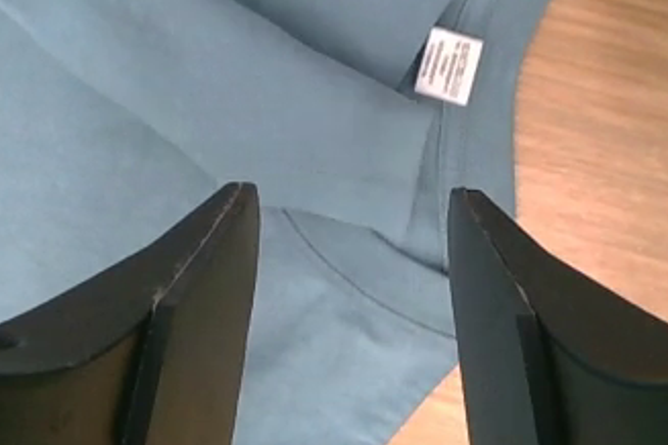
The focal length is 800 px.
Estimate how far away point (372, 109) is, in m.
0.309
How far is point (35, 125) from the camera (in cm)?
31.7
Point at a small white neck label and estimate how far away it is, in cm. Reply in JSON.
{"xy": [446, 62], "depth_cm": 30.5}
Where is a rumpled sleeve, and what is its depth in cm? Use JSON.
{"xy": [176, 29], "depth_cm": 31.1}
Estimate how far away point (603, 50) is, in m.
0.304
